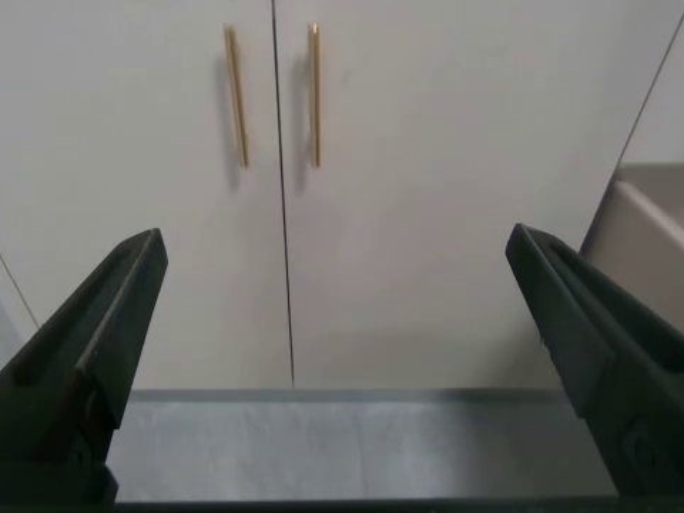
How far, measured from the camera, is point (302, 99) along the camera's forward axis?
49.3 cm

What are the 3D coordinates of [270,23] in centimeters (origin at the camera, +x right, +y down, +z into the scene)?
(-7.1, -22.5, 44.5)

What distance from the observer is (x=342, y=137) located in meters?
0.523

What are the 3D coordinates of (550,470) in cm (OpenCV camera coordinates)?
(36.1, 37.4, 83.1)

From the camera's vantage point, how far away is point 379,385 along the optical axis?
31.89 inches

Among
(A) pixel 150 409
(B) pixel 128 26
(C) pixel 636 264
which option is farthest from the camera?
(A) pixel 150 409

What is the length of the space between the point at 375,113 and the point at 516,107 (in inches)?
5.99

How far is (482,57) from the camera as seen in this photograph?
0.482 m

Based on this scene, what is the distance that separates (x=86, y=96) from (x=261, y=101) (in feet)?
0.613

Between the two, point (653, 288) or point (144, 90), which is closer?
point (144, 90)

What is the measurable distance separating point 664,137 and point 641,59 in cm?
10.6

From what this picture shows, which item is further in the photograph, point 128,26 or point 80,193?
point 80,193

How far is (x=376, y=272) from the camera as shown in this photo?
0.652 meters

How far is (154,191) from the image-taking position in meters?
0.548

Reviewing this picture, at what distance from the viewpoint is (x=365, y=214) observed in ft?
1.933

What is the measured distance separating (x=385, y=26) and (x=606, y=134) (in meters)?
0.284

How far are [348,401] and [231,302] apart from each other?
369 millimetres

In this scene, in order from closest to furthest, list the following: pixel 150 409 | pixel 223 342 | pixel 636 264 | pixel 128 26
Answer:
pixel 128 26, pixel 636 264, pixel 223 342, pixel 150 409

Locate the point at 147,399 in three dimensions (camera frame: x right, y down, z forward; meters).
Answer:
(-0.385, 0.282, 0.879)

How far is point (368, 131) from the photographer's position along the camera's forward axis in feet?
1.712

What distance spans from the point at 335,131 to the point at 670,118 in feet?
1.216

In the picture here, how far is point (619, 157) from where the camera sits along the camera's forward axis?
22.31 inches
